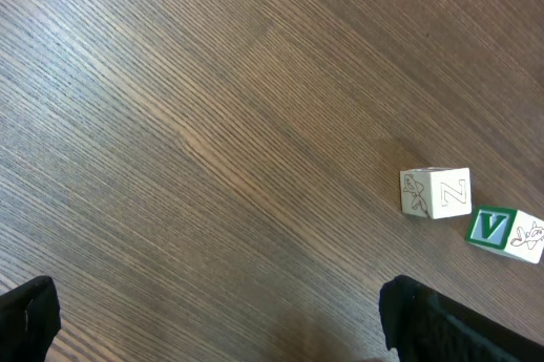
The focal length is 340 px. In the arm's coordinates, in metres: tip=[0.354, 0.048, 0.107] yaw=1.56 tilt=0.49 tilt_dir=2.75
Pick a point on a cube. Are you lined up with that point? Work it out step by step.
Cube: pixel (505, 231)
Spot straight below the gripper: (187, 226)
Gap right in the picture ≈ 0.210 m
Gap up in the picture ≈ -0.004 m
Picture right, in the arm's axes = (cos(yaw), sin(yaw)) = (cos(1.56), sin(1.56)) = (0.011, 1.000)
Picture up, in the arm's axes = (-sin(yaw), cos(yaw)) = (-1.000, 0.011)
Move = gap right × picture right + gap up × picture up = 0.210 × (0.011, 1.000) + (-0.004) × (-1.000, 0.011) = (0.006, 0.210) m
Target = tip + move = (0.354, 0.048) + (0.006, 0.210) = (0.360, 0.258) m
Length of the move = √(0.006² + 0.210²) = 0.210 m
Lined up (within 0.02 m)? 0.210 ≥ 0.02, so no
